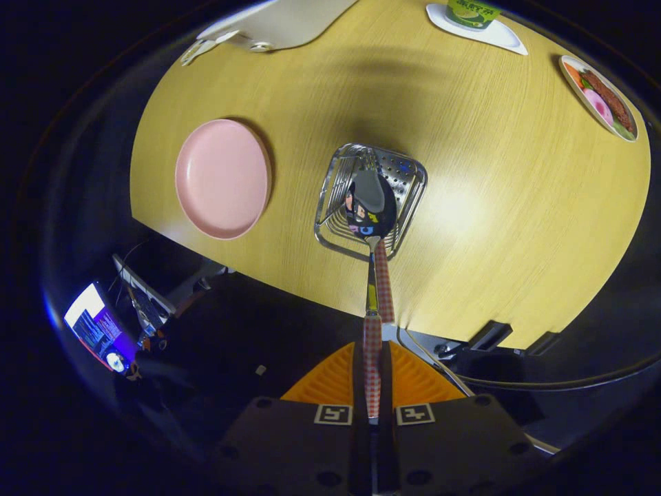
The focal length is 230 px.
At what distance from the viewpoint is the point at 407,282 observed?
1.020ft

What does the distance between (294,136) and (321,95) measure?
0.072 m

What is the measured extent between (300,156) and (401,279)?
9.40 inches

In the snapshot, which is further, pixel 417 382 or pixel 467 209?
pixel 467 209

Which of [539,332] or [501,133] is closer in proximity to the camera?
[501,133]

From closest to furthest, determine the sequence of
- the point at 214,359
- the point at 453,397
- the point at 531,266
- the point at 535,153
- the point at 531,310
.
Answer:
the point at 453,397
the point at 535,153
the point at 531,266
the point at 531,310
the point at 214,359

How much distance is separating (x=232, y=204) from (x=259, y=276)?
0.506 ft

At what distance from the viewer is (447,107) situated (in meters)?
0.182

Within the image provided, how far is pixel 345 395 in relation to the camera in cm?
7.8

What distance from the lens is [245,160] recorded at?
287 mm

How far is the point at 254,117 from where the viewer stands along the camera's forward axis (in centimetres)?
25.9

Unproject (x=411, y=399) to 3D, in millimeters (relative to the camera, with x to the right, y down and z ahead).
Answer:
(30, 73, 69)

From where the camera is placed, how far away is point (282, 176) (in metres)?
0.289

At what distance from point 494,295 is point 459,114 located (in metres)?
0.302

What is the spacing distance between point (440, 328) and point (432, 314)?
4.8 centimetres

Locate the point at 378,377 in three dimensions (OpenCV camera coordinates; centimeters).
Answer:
(2.4, 8.7, 11.0)

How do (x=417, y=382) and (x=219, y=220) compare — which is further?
(x=219, y=220)

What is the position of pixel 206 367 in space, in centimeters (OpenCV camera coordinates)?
(-26.3, 25.9, 33.7)

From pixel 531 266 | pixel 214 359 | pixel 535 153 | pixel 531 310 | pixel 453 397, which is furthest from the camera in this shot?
pixel 214 359

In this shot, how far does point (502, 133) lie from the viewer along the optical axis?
17.1cm

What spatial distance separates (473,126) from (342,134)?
0.155m

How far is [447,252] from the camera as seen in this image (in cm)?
26.9

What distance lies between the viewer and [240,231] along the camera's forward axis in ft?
1.097
